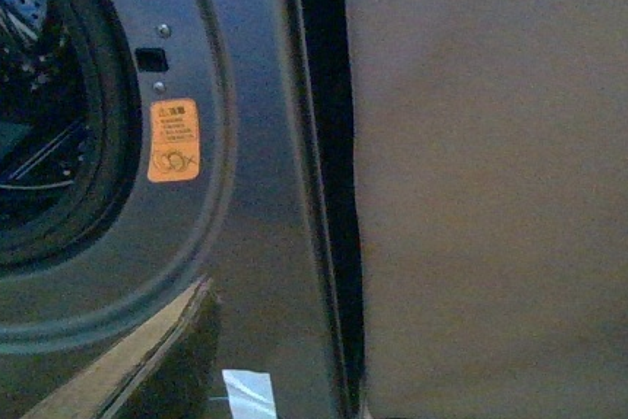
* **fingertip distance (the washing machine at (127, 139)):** 0.337 metres
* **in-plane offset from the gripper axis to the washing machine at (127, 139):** left 0.187 metres; down 0.112 metres
